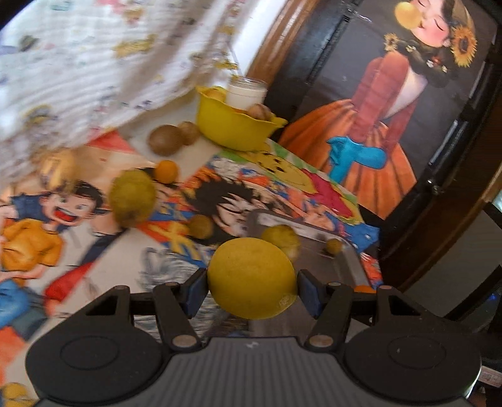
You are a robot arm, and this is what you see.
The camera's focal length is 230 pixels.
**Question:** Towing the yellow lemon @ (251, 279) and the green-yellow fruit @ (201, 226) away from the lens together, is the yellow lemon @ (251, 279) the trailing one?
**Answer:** yes

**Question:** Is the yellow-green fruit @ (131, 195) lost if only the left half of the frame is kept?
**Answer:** no

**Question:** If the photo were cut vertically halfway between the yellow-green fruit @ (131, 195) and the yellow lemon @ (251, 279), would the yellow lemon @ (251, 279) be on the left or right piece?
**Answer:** right

